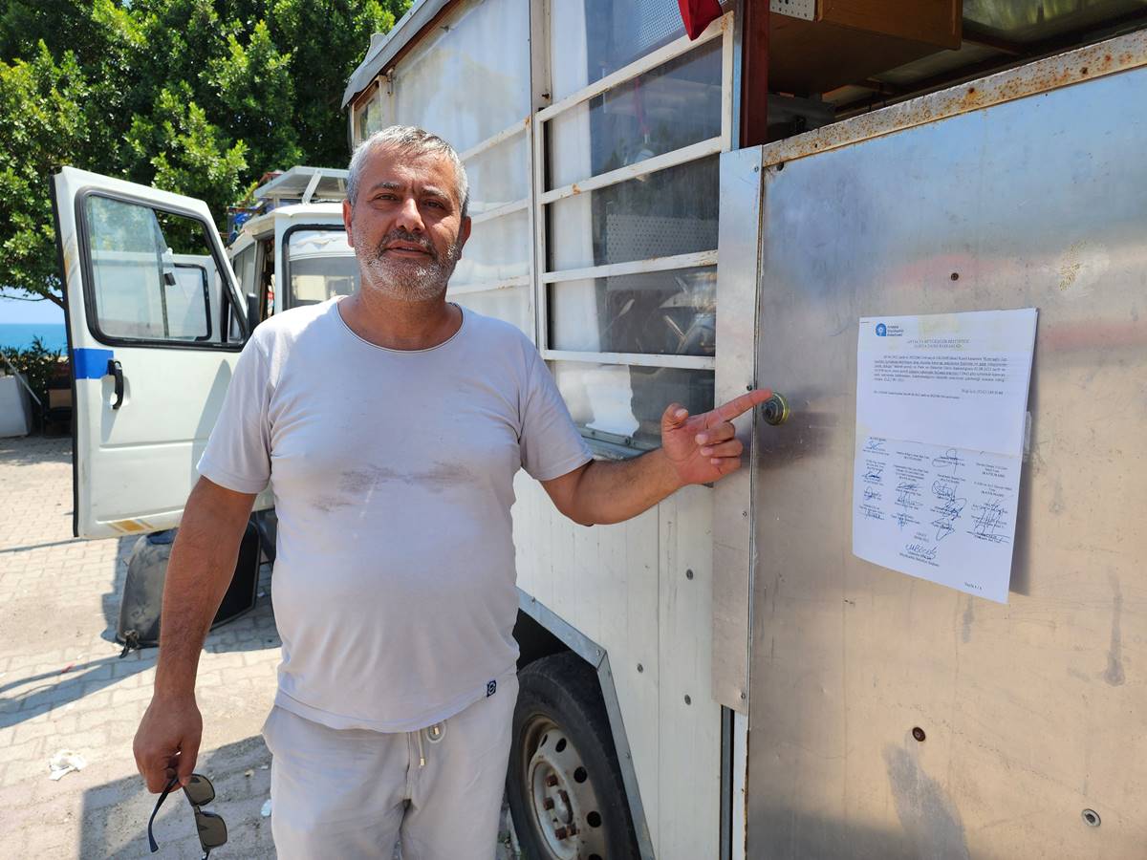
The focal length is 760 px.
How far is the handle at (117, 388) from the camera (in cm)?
283.0
